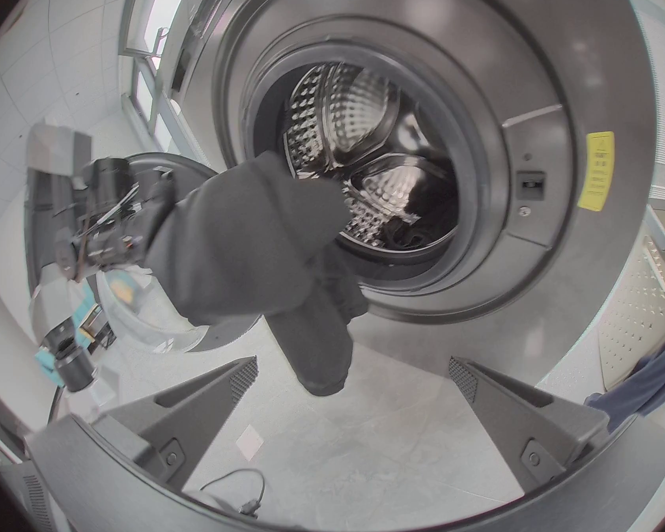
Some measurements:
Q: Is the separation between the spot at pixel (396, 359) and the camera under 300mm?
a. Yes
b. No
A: b. No
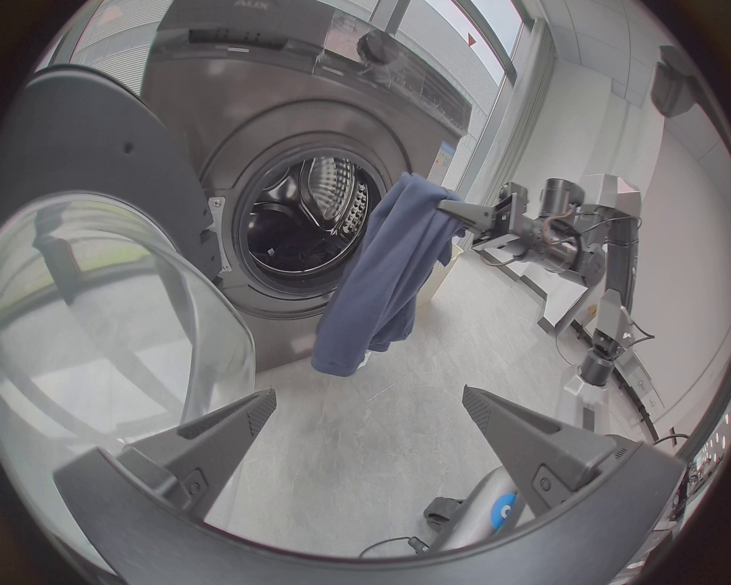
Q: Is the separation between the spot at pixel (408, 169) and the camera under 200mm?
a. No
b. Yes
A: a. No
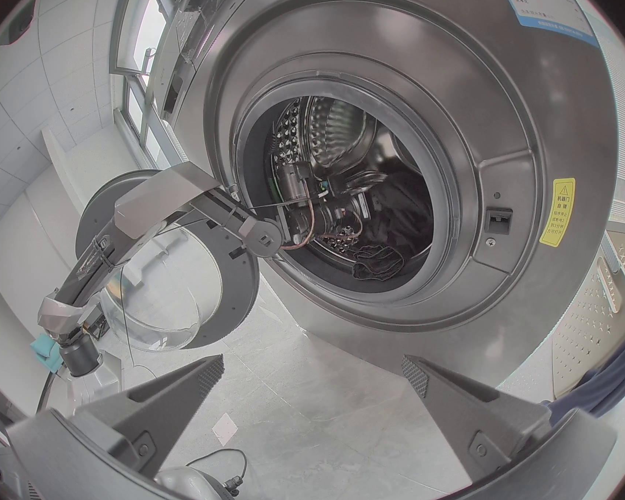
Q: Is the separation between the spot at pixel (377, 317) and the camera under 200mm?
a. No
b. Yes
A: a. No
